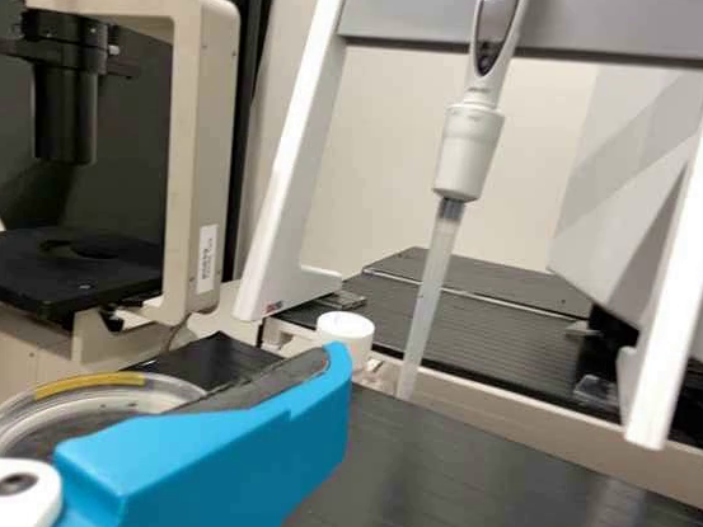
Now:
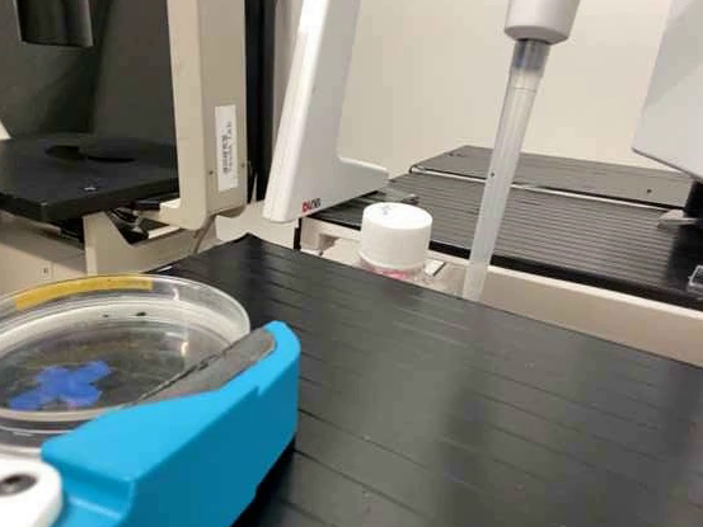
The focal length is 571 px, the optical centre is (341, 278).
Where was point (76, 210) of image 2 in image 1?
[72, 306]
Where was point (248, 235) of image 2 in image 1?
[219, 333]
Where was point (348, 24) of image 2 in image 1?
[313, 164]
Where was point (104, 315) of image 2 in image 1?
[102, 405]
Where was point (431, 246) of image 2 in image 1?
[373, 348]
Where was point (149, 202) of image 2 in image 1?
[133, 299]
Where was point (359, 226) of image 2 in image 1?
[314, 327]
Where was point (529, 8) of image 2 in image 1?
[450, 177]
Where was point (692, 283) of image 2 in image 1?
[577, 391]
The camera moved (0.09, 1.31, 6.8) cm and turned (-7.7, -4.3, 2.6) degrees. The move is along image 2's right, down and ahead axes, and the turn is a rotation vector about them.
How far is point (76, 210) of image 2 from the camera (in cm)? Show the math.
In image 1: (72, 306)
Lens distortion: small
With the camera's turn undone = (72, 306) rotated by (7.7, 4.3, -2.6) degrees = (122, 240)
Disparity in x = 122 - 76 = 46 px
Pixels from centre = 122 - 341 = -219 px
Depth = (focal length * move right - pixels from centre * move ahead) / disparity = (571 * 0.09 - (-219) * 6.8) / 46 = (51.39 - (-1489.2)) / 46 = 1540.59 / 46 = 33.5 cm
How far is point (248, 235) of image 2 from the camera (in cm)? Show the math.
In image 1: (219, 333)
Lens distortion: small
With the camera's turn undone = (219, 333) rotated by (7.7, 4.3, -2.6) degrees = (265, 260)
Disparity in y = 260 - 235 = 25 px
Pixels from centre = 260 - 278 = -18 px
Depth = (focal length * move down - pixels from centre * move ahead) / disparity = (571 * 1.31 - (-18) * 6.8) / 25 = (748.01 - (-122.4)) / 25 = 870.41 / 25 = 34.8 cm
